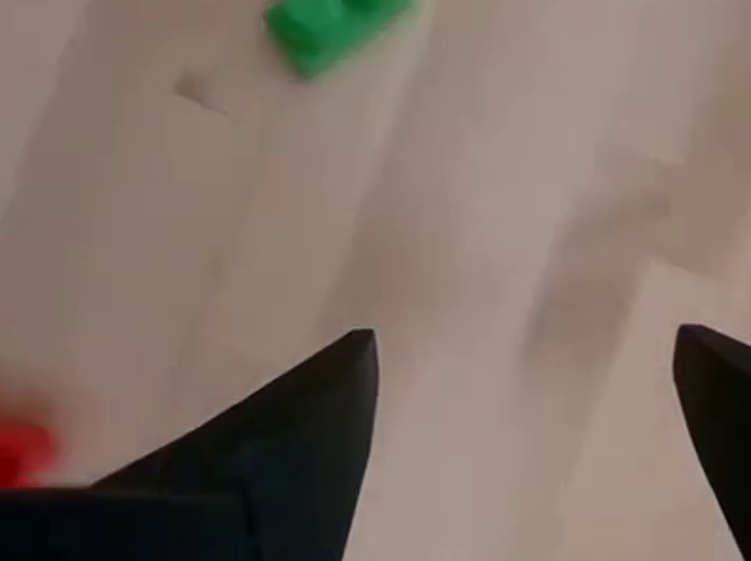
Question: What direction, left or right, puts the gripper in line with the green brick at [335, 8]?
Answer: The answer is left.

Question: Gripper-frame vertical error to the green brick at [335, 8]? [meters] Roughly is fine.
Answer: Go 0.06 meters up.

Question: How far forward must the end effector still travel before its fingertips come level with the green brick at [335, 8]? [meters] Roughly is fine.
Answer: Roughly 0.17 meters.

